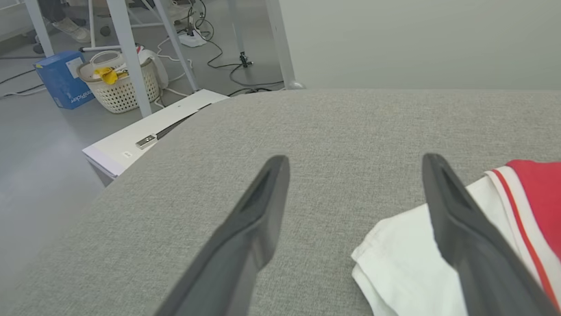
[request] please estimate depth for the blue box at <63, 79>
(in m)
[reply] 1.346 metres
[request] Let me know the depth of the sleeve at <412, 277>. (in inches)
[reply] 6.7 inches
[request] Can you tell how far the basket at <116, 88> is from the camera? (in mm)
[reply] 1217 millimetres
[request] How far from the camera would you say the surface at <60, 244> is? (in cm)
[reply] 28.3 centimetres
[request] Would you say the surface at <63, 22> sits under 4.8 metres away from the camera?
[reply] yes
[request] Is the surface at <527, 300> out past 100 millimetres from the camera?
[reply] no
